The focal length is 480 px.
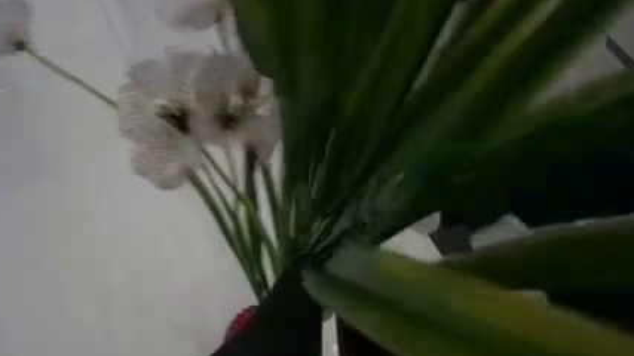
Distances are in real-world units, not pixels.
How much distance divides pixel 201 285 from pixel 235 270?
1.21 inches

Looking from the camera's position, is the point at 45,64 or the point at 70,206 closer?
the point at 70,206

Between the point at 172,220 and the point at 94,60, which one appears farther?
the point at 94,60

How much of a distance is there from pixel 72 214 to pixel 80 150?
6.4cm

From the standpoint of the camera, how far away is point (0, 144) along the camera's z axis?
40.8 centimetres

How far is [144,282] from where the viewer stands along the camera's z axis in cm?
37.7

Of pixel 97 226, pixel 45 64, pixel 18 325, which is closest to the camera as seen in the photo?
pixel 18 325

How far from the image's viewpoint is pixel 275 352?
62 mm

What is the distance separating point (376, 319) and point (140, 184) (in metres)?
0.382

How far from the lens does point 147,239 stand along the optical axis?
396 mm

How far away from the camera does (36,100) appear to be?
17.23 inches

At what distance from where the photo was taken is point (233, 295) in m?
0.389

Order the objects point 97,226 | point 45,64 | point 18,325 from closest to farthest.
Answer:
point 18,325 → point 97,226 → point 45,64

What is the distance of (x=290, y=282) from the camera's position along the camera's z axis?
8.8 centimetres

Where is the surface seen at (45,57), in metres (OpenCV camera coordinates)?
(-0.271, -0.120, 0.465)

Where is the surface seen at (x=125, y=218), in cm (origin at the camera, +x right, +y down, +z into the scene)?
(-16.4, 3.5, 40.0)

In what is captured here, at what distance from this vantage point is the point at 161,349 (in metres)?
0.355

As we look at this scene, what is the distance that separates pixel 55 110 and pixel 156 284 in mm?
197

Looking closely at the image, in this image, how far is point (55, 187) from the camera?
0.400 metres

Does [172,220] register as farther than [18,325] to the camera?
Yes

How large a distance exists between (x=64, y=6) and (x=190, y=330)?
373mm

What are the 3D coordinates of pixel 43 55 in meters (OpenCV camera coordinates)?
(-0.272, -0.122, 0.465)

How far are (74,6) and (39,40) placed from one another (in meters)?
0.060
